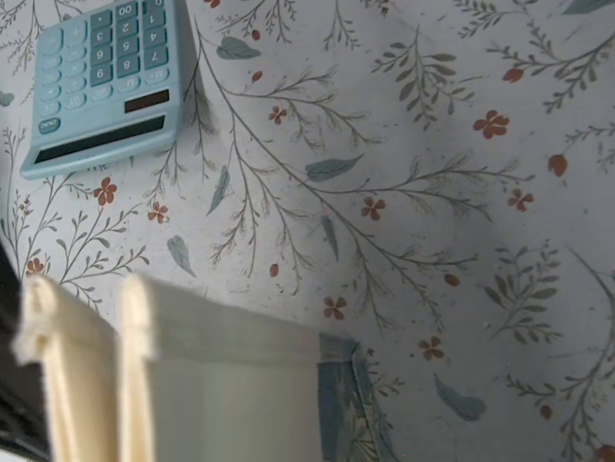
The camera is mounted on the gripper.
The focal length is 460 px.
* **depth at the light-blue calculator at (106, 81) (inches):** 12.7
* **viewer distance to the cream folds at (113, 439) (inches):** 2.7
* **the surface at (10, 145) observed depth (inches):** 13.3
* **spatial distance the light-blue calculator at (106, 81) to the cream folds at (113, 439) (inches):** 12.1
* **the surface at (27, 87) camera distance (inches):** 13.9
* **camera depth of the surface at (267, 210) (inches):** 12.4
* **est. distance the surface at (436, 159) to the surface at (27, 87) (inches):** 12.5
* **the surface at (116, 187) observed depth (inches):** 12.8
